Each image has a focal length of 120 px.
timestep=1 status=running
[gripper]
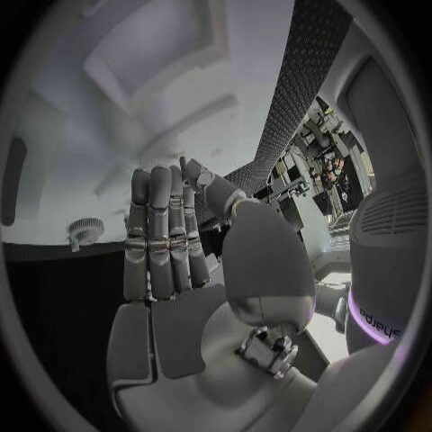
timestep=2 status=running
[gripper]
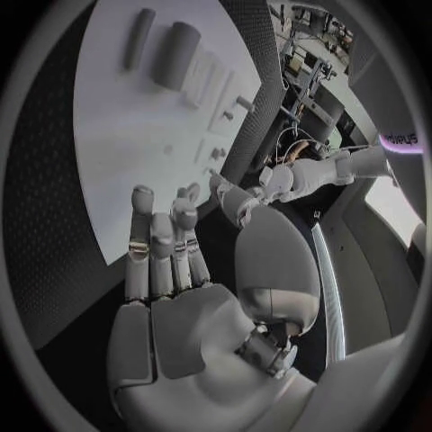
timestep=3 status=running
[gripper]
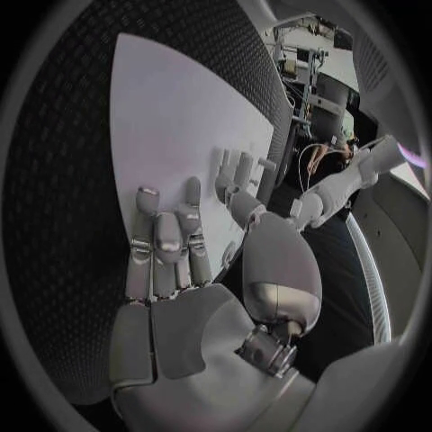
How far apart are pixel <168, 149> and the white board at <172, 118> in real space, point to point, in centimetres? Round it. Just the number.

2

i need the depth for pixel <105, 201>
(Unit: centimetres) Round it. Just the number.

7

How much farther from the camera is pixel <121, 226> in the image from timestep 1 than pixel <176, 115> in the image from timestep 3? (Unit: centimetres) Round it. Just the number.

12

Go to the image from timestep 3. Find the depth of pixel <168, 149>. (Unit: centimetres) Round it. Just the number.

9

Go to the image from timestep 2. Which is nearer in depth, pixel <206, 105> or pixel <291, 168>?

pixel <206, 105>

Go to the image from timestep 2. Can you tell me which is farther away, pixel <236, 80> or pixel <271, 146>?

pixel <271, 146>

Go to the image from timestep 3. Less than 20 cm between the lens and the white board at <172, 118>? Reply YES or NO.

YES

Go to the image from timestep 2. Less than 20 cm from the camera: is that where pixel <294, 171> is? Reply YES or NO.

NO

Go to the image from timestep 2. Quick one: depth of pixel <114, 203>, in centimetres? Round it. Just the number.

14

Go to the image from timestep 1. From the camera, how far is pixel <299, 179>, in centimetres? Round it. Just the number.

109

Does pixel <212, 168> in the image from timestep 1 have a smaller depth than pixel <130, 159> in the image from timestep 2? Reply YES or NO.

NO

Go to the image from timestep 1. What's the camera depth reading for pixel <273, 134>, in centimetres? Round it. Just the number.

19

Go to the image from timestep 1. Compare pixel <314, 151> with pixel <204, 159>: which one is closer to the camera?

pixel <204, 159>

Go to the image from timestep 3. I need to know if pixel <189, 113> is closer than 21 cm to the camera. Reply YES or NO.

YES

